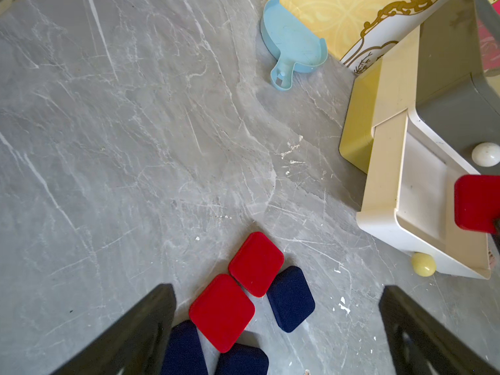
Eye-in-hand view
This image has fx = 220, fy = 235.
Input: Would rotating the camera to the right push the olive-yellow drawer seen at (358, 126) further from the centre of view?
Output: no
Input: If something struck the olive-yellow drawer seen at (358, 126) on its right as seen in the photo, would the olive-yellow drawer seen at (358, 126) move toward the middle or the edge of the frame?
Output: the middle
